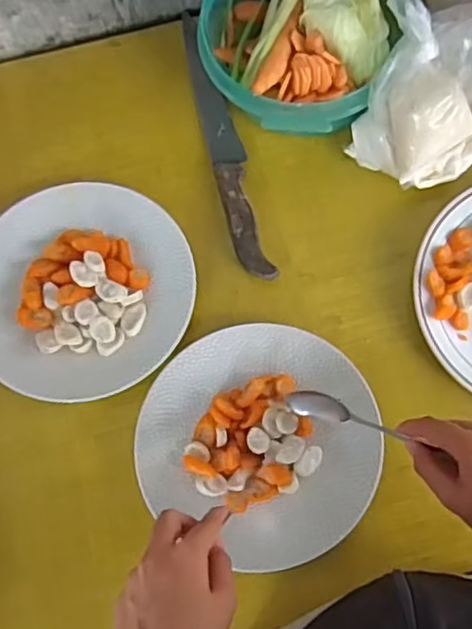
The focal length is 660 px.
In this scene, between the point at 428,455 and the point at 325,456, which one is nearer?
the point at 428,455

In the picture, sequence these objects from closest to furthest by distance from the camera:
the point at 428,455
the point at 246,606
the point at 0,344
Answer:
the point at 428,455
the point at 246,606
the point at 0,344

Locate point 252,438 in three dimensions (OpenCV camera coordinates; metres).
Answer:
(0.015, 0.105, 0.545)

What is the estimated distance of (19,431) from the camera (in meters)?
0.583

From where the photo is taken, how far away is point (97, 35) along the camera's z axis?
0.734 meters

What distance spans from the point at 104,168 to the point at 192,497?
338 millimetres

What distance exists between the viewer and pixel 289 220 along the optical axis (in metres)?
0.635

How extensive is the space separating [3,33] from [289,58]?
301mm

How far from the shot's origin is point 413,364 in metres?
0.568

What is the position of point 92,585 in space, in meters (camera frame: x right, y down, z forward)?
(-0.119, 0.227, 0.547)

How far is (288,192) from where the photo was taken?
644mm

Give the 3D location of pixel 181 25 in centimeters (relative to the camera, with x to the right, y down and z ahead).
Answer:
(-5.5, -30.1, 71.8)

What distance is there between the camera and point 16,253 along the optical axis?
627 mm

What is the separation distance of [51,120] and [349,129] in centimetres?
30.5

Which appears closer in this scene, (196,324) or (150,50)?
(196,324)

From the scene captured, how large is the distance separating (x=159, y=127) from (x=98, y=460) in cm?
33.7

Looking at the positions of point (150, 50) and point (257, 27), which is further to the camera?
point (150, 50)

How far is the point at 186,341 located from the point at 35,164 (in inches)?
9.82

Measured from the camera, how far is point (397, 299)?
1.910ft

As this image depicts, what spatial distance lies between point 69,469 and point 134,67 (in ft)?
1.365

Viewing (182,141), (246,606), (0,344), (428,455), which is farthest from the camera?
(182,141)

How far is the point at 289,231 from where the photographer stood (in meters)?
0.631

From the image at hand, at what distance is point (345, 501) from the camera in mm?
526
